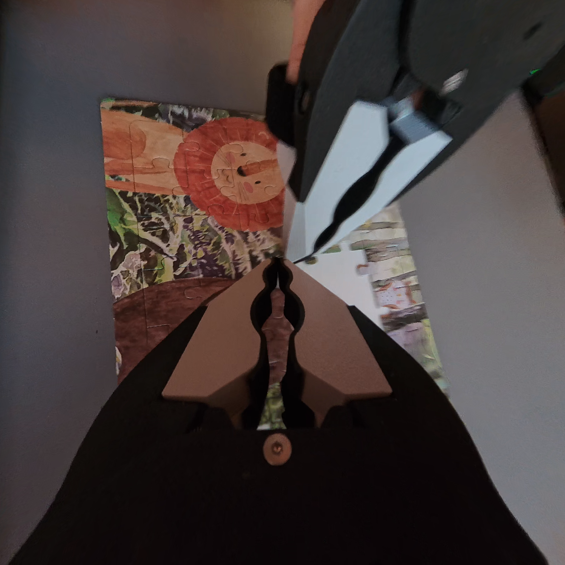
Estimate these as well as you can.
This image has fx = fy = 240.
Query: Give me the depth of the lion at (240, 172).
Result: 173 mm
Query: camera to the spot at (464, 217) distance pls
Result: 230 mm
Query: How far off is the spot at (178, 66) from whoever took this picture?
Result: 176 mm
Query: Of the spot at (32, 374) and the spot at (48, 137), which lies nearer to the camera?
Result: The spot at (32, 374)
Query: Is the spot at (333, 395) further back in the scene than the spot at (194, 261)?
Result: No
